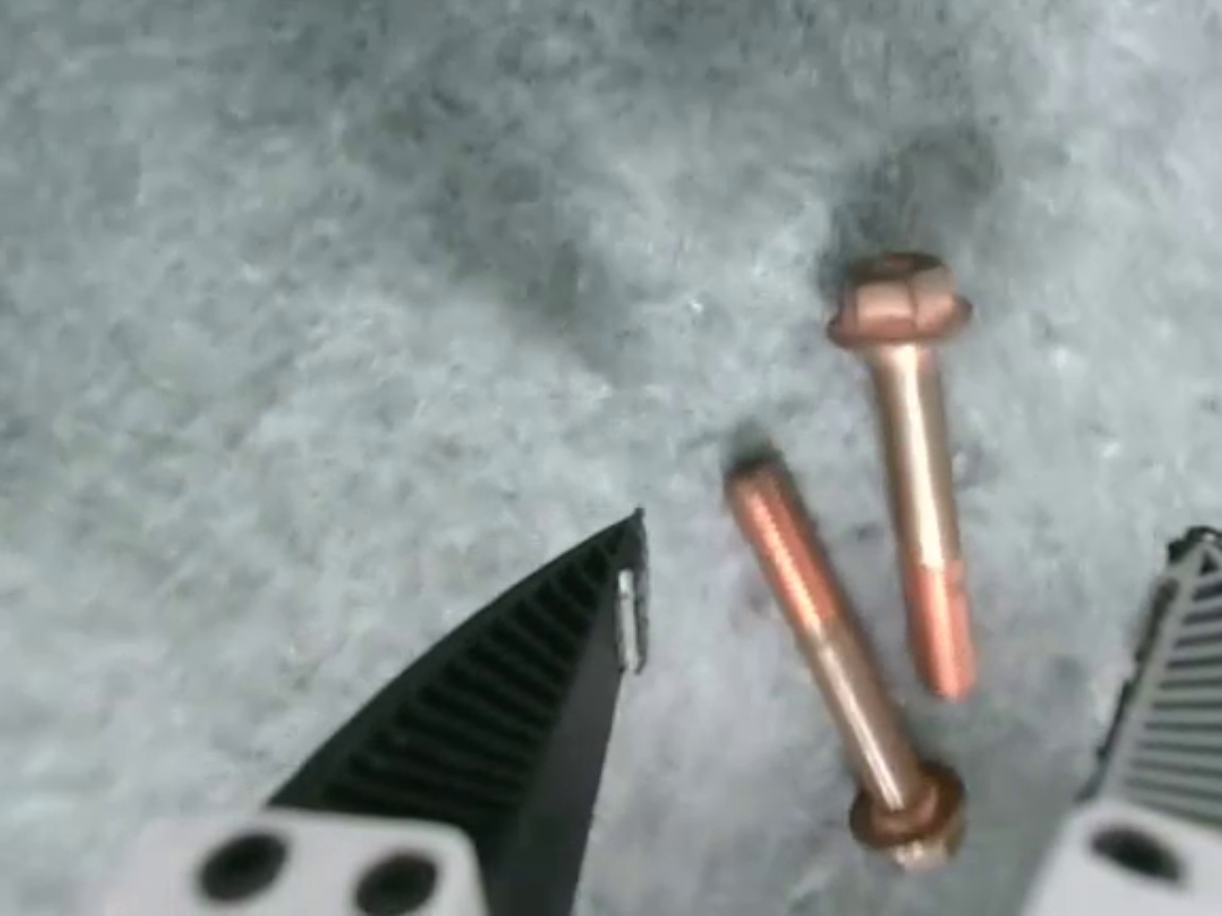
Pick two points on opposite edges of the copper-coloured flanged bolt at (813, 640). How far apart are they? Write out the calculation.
Actual span ~ 7.3 cm
Edges: (726, 484), (938, 863)
Apparent span = sqrt((938 - 726)**2 + (863 - 484)**2) = 434 px
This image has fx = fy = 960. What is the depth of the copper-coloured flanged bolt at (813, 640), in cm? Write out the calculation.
Depth = focal length * actual span / apparent span = 960 * 7.3 / 434 = 16.1 cm
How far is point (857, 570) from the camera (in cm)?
15.9
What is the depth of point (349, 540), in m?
0.14
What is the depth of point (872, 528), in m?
0.16
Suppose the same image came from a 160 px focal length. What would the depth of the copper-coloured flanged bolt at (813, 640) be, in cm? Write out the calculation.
Depth = focal length * actual span / apparent span = 160 * 7.3 / 434 = 2.7 cm
